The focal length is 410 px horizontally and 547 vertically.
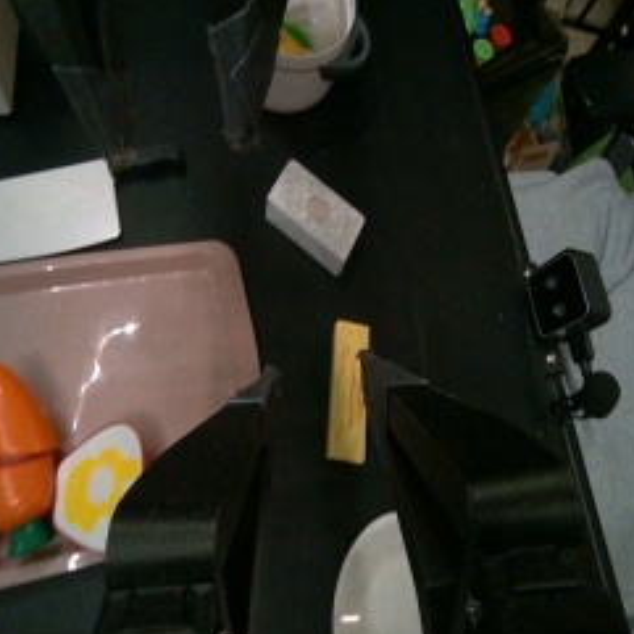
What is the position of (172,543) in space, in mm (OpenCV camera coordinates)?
(-25, 29, 70)

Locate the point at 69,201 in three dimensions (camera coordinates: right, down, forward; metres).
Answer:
(-0.203, -0.071, 0.334)

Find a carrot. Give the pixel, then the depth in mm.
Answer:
[14, 430], 223 mm

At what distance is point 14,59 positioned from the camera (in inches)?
13.99

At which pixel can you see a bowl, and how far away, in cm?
(314, 30), 41.5 cm

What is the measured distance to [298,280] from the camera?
1.208ft

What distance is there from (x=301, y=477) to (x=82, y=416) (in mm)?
159

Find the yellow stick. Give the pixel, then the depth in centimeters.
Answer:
[351, 390], 33.3 centimeters

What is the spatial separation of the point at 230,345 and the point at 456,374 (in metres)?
0.204

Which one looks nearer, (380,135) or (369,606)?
(369,606)

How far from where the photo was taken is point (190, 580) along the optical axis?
6.9 centimetres

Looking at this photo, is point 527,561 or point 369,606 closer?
point 527,561

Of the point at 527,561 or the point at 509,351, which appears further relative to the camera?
the point at 509,351

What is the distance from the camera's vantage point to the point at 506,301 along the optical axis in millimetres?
415

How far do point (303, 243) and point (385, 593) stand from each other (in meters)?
0.223

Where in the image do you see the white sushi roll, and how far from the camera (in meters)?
[314,219], 0.365 meters

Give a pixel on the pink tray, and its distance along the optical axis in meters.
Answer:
[135, 319], 0.311 meters

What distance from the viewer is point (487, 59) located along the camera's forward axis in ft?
3.251

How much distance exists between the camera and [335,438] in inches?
12.56

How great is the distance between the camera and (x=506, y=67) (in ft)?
3.287

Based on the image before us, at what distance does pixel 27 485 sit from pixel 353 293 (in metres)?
0.261

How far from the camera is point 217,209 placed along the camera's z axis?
371 millimetres
